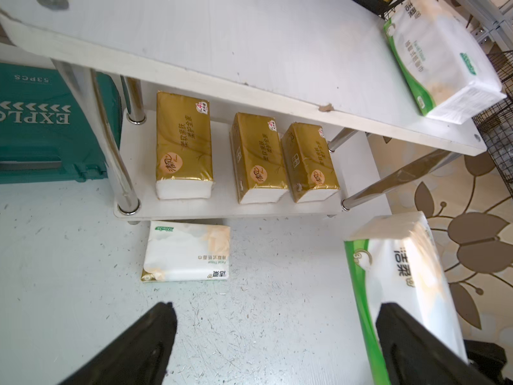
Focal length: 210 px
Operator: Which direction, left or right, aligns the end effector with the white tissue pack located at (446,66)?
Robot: Right.
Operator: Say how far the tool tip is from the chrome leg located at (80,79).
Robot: 17.0 cm.
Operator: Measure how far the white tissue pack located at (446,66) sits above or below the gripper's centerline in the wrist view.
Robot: 9.7 cm up.
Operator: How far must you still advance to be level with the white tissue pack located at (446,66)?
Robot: 19.8 cm.
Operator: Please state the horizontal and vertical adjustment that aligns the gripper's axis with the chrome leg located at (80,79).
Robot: 12.0 cm left, then 8.6 cm up.
